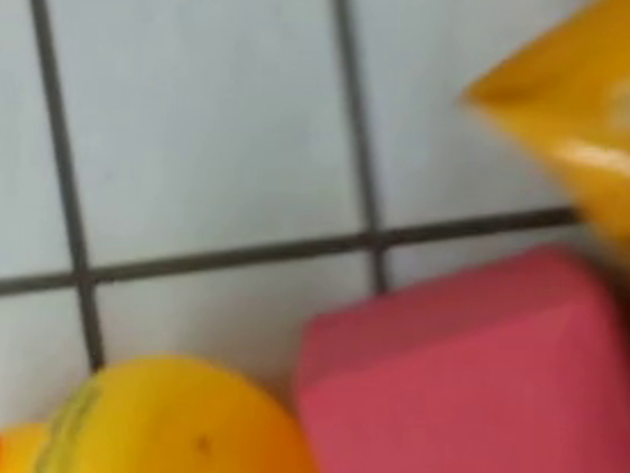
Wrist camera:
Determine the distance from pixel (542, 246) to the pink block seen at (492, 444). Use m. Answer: 0.04 metres
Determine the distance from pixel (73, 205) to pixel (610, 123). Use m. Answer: 0.07 metres
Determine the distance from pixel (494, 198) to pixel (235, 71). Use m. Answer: 0.04 metres
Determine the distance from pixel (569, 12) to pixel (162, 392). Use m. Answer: 0.07 metres
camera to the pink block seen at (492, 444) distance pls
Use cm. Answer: 16 centimetres
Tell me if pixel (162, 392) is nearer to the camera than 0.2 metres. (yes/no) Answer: yes
